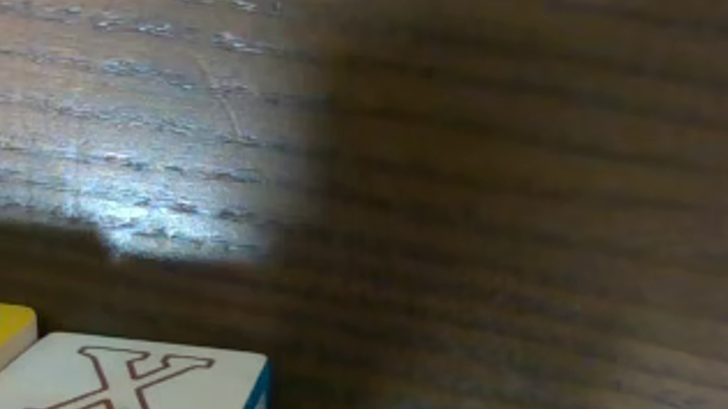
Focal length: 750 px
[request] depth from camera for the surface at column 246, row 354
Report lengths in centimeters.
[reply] About 10 cm from the camera.
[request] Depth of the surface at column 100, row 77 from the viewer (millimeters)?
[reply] Its depth is about 90 mm.
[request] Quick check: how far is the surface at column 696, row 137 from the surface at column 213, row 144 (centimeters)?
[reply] Close to 6 cm.
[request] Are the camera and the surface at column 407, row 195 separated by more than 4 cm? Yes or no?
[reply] Yes
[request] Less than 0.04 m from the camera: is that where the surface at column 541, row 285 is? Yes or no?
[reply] No
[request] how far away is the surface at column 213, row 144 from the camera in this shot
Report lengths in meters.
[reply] Depth: 0.09 m.
